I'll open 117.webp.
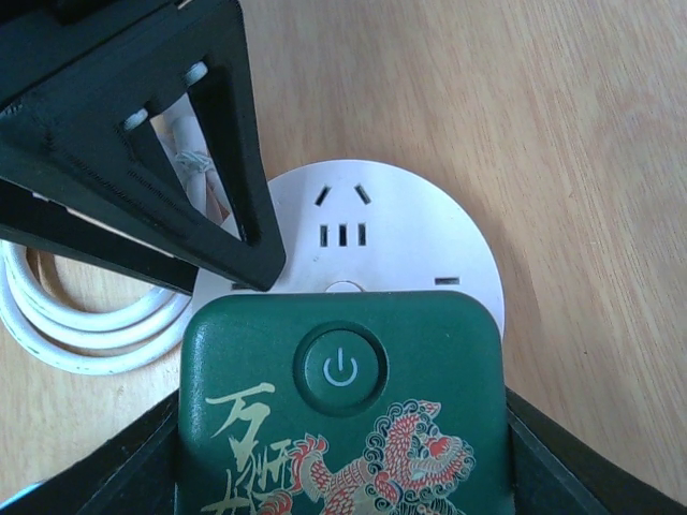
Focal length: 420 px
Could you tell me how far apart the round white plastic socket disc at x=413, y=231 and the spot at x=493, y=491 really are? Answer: roughly 8.2 cm
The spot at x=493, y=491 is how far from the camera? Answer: About 6.8 cm.
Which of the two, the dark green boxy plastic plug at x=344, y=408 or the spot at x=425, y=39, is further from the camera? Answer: the spot at x=425, y=39
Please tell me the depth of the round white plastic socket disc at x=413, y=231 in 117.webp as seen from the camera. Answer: I'd say 13.6 cm.
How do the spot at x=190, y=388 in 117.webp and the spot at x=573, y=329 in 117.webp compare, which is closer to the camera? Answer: The spot at x=190, y=388 in 117.webp, I think.
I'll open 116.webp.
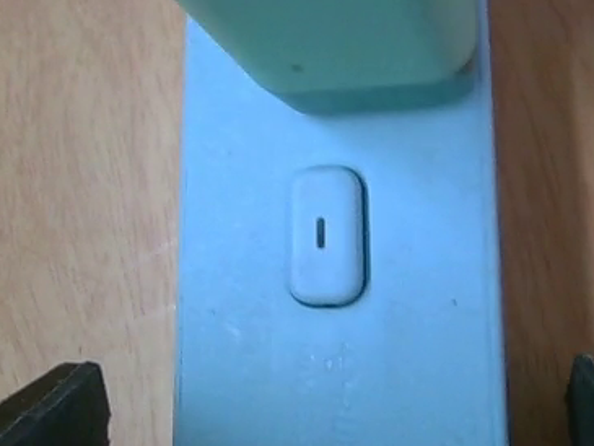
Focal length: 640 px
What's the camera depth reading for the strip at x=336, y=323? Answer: 8.2 cm, roughly.
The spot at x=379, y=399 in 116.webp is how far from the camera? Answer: Approximately 7.9 cm.
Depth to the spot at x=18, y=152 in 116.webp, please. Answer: It's roughly 13.5 cm from the lens.
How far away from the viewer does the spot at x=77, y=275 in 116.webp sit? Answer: 12.7 cm.
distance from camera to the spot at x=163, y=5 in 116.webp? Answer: Roughly 12.8 cm from the viewpoint.
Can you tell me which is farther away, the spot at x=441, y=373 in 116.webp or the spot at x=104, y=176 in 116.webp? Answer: The spot at x=104, y=176 in 116.webp is the farther one.
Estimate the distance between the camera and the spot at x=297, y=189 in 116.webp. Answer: Close to 8.4 cm.
